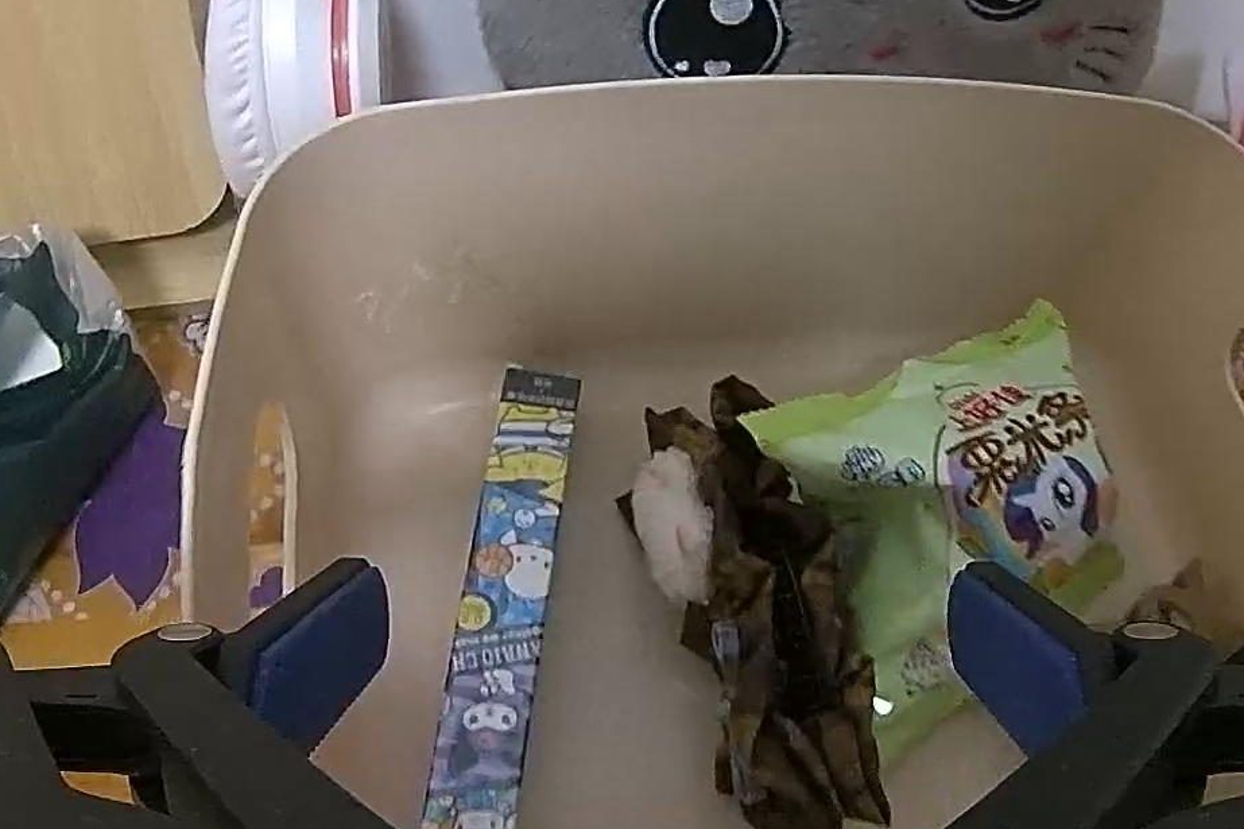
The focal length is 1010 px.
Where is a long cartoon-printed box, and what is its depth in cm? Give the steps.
Pixel: (506, 585)
Edges: (460, 608), (545, 622)
Span in pixels = sqrt((545 - 460)^2 + (622 - 608)^2) = 86 px
Actual span: about 2.3 cm
Distance from the camera = focal length * actual span / span in pixels = 1010 * 2.3 / 86 = 27.0 cm
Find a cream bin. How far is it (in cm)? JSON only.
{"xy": [674, 206], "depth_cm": 28.4}
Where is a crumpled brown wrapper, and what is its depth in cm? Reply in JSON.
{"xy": [781, 627], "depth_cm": 24.8}
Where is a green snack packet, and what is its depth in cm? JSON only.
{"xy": [999, 477], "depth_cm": 24.8}
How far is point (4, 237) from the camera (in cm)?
27.9
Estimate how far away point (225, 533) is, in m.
0.186
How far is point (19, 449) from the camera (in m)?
0.254
